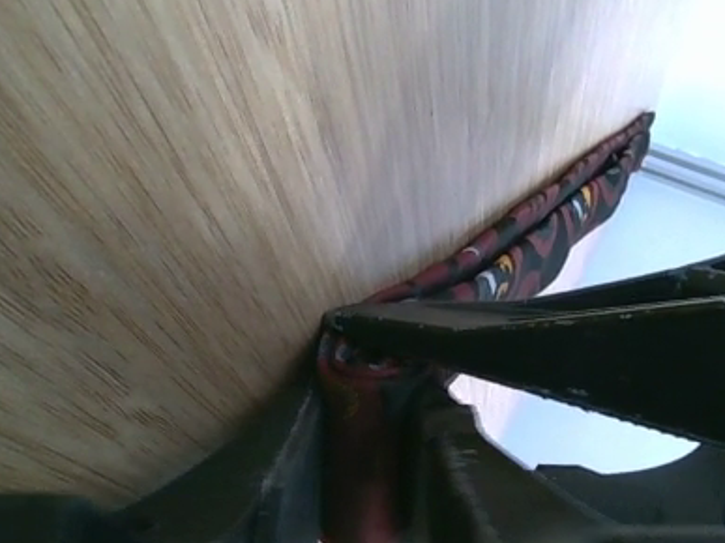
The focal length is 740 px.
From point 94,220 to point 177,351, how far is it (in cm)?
2.9

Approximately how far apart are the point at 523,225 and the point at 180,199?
19.9 cm

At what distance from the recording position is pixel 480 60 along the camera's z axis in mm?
169

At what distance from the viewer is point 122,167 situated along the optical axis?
76 millimetres

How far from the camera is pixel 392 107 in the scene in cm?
13.3

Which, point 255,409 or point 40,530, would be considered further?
point 255,409

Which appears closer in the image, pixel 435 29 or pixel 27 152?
pixel 27 152

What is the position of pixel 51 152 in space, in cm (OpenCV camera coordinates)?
(-2.8, -1.1, 6.7)

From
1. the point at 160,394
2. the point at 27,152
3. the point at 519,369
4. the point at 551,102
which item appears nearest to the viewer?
the point at 27,152

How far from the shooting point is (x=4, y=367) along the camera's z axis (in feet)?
0.237

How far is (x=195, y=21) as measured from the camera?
0.077m

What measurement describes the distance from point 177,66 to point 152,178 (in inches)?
0.49

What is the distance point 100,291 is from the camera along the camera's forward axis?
0.081 meters

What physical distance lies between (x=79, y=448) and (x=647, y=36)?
0.424 metres

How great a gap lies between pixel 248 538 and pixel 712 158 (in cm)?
84.8

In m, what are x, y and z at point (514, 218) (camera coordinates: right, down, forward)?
(0.054, -0.019, 0.263)

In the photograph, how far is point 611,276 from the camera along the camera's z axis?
78.7 centimetres

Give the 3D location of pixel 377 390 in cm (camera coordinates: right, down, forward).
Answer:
(0.3, 2.1, 12.7)

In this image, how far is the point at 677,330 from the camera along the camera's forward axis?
0.373ft

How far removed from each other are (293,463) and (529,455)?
657 mm

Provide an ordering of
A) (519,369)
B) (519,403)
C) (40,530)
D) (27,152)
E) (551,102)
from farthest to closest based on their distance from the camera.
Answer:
(519,403) → (551,102) → (519,369) → (27,152) → (40,530)

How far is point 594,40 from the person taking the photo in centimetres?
28.6

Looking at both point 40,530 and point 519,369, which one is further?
point 519,369
